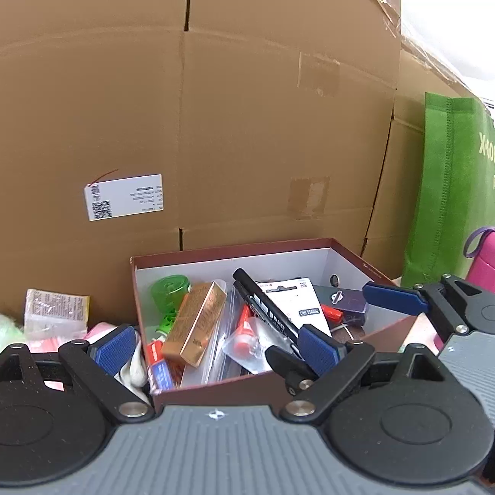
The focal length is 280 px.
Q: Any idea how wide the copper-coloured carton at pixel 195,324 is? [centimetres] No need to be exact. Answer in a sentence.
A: From the image, the width of the copper-coloured carton at pixel 195,324 is estimated at 4 centimetres.
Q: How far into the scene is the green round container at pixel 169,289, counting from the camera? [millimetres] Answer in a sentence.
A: The range from the camera to the green round container at pixel 169,289 is 308 millimetres.
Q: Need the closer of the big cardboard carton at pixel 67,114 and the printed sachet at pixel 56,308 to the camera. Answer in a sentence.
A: Weighing the big cardboard carton at pixel 67,114 against the printed sachet at pixel 56,308 for camera distance, the nearer is the big cardboard carton.
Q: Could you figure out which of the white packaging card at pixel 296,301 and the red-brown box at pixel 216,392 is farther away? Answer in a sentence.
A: Of the white packaging card at pixel 296,301 and the red-brown box at pixel 216,392, the more remote from the camera is the white packaging card.
